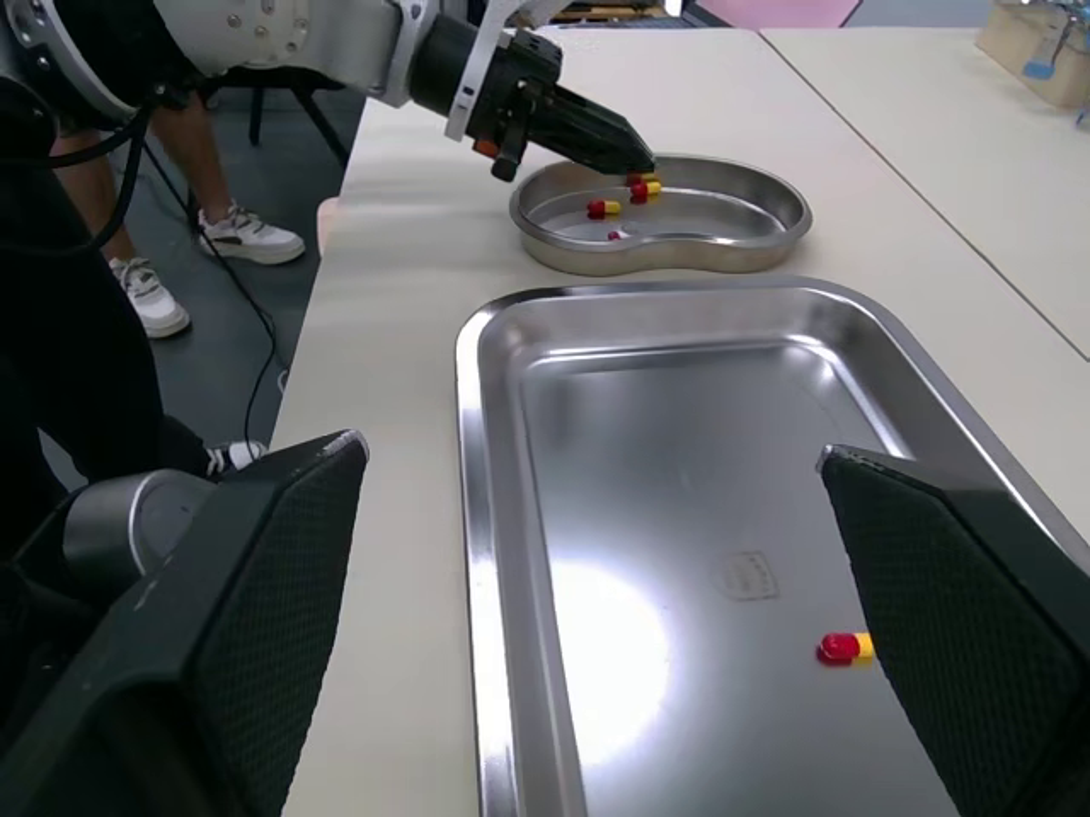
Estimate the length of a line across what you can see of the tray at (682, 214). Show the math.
Physical size: about 17.5 cm
Endpoints: (513, 220), (810, 210)
Size in the image = sqrt((810 - 513)^2 + (220 - 210)^2) = 297 px
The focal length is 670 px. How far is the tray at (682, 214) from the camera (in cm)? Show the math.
Distance = focal length * physical size / size in the image = 670 * 17.5 / 297 = 39.5 cm
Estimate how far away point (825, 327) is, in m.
0.331
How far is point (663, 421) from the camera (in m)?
0.295
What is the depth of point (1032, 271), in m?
0.384
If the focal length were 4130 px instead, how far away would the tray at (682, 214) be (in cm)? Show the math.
Distance = focal length * physical size / size in the image = 4130 * 17.5 / 297 = 243.4 cm
